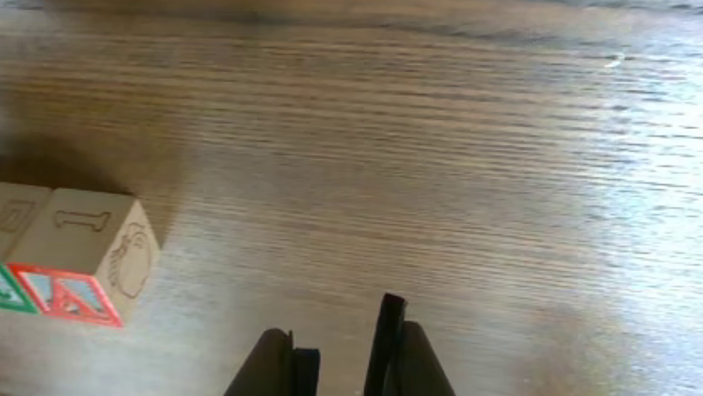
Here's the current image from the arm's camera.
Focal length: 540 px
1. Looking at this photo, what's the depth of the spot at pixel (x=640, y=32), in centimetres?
10.6 cm
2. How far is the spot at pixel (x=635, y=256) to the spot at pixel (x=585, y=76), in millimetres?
63 mm
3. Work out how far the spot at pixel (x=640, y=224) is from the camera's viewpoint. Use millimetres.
144 mm
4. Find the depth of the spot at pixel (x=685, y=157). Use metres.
0.127 m
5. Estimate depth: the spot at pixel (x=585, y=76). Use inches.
4.5 in
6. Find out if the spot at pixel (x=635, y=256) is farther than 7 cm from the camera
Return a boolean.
true
